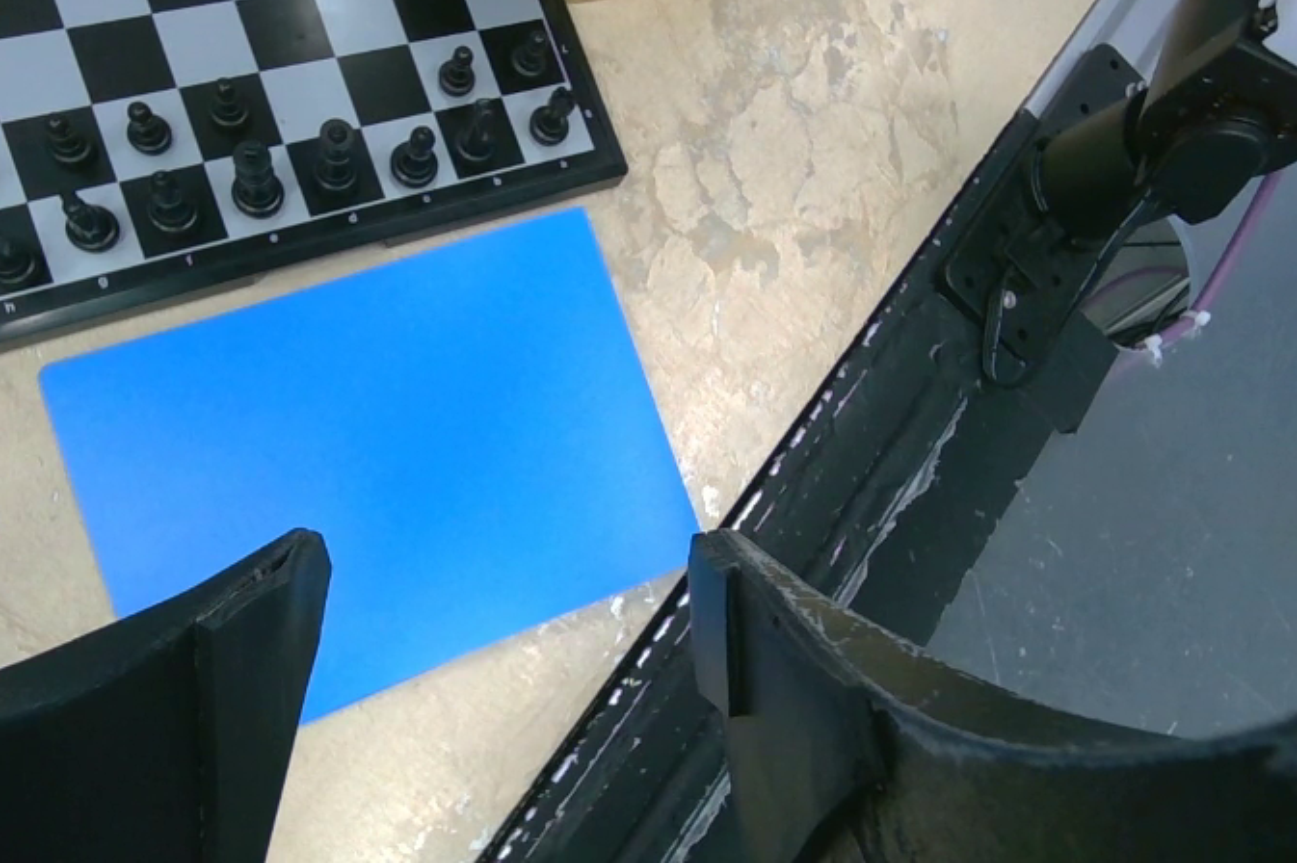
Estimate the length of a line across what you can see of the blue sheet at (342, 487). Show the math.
True size ≈ 22.4 cm
Endpoints: (100, 569), (647, 386)
Apparent size = √((647 − 100)² + (569 − 386)²) = 577 px
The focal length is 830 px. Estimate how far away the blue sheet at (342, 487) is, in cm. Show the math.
Distance = focal length × true size ÷ apparent size = 830 × 22.4 ÷ 577 = 32.2 cm
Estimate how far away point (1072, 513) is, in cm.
42.3
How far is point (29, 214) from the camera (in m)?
0.299
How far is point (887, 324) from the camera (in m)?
0.414
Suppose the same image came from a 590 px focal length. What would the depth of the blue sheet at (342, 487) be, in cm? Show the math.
Distance = focal length × true size ÷ apparent size = 590 × 22.4 ÷ 577 = 22.9 cm
